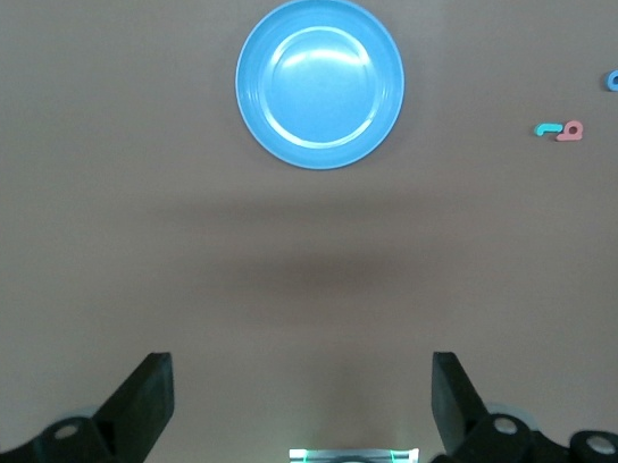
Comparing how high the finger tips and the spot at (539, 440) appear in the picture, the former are higher.
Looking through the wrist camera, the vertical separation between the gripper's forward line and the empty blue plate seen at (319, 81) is 0.17 m up.
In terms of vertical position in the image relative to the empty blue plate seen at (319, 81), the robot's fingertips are further down.
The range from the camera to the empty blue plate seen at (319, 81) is 0.53 m.
